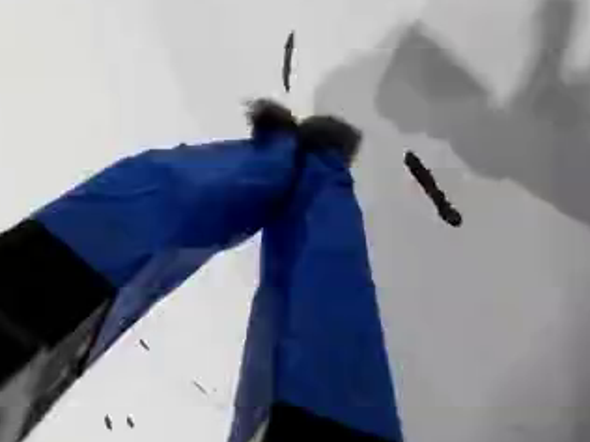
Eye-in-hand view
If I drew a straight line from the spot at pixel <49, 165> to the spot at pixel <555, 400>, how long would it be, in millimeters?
134 millimeters
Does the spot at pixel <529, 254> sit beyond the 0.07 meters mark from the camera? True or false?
True
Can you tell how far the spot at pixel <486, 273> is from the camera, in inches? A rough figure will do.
6 inches
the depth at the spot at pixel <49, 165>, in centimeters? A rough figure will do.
22 centimeters
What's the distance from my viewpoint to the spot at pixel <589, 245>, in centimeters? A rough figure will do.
14 centimeters
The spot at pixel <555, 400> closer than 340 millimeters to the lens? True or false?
True
